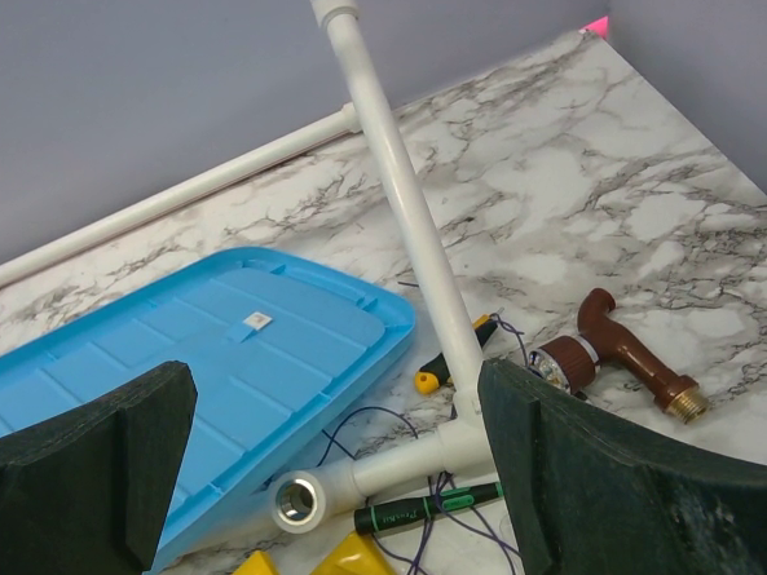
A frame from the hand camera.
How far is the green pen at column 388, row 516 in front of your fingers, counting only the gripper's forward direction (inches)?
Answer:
1.0 inches.
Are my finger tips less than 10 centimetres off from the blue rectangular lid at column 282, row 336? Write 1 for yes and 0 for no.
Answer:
0
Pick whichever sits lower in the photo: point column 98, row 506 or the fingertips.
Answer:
In the photo, point column 98, row 506 appears lower than the fingertips.
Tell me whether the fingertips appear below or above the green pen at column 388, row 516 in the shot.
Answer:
In the shot, the fingertips are above the green pen at column 388, row 516.
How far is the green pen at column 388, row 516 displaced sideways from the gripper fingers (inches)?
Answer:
1.1 inches right, roughly.
